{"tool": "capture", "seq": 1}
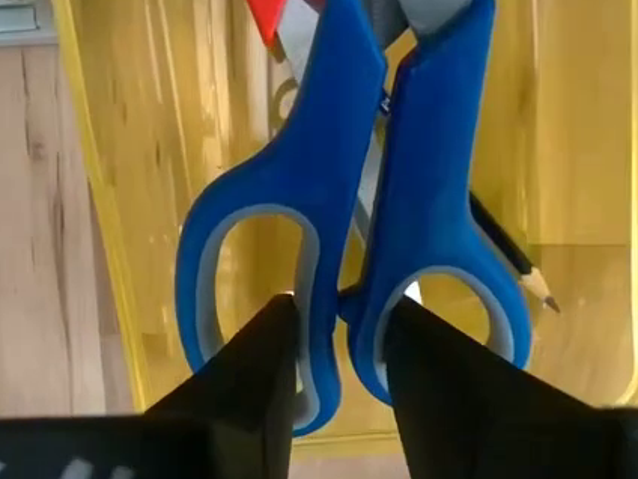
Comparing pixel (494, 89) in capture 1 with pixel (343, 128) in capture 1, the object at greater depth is pixel (494, 89) in capture 1.
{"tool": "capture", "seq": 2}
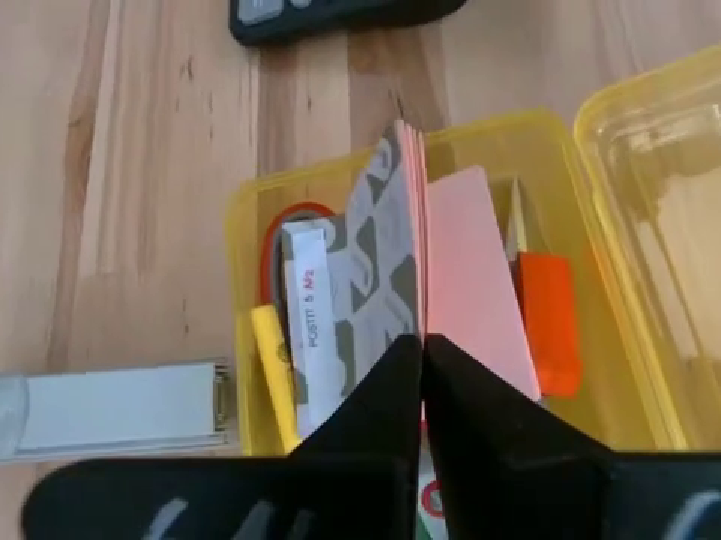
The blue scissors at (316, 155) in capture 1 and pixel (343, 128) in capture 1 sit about 0.3 inches from each other.
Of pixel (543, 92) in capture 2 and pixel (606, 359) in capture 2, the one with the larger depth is pixel (543, 92) in capture 2.
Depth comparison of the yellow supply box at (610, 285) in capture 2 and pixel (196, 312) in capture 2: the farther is pixel (196, 312) in capture 2.
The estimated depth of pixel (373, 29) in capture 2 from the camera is 8.7 inches.
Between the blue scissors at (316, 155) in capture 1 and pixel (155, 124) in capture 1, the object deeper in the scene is pixel (155, 124) in capture 1.
